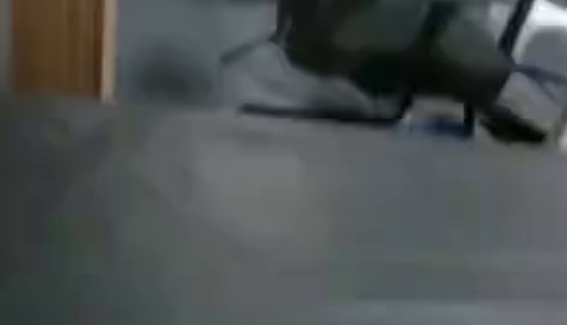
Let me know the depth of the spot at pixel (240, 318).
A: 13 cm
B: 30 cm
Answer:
B: 30 cm
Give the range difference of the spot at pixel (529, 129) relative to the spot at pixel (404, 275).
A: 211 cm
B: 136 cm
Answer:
A: 211 cm
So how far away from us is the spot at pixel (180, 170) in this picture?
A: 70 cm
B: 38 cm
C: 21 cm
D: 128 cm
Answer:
B: 38 cm
